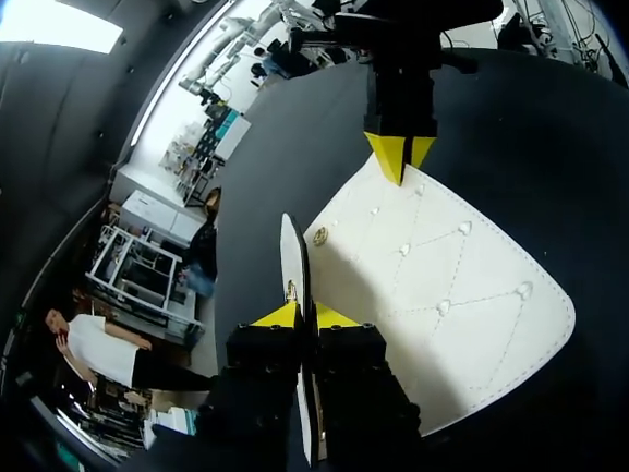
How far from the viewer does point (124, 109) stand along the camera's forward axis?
130.79 inches

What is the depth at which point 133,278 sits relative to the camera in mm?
2793

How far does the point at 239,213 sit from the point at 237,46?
2.122 meters

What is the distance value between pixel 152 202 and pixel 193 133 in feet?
6.170

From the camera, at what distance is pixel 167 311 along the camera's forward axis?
2595mm

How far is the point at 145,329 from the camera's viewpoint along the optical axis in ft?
7.779

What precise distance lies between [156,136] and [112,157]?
4.198 ft

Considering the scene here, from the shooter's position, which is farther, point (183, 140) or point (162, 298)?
point (183, 140)

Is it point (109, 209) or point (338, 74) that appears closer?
point (338, 74)

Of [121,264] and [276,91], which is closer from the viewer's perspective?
[276,91]

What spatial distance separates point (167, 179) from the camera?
4786mm

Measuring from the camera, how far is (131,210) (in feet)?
11.438

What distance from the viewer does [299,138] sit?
52.9 centimetres

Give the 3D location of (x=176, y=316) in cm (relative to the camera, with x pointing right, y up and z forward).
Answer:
(-189.2, -114.6, 264.0)

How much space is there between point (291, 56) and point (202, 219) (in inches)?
156.32

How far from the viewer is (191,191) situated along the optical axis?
4.785 meters

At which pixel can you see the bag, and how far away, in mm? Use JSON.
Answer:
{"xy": [436, 291], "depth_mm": 107}

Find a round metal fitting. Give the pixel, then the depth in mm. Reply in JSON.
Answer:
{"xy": [319, 237], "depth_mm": 212}

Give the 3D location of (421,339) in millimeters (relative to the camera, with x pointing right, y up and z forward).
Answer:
(55, -54, 102)
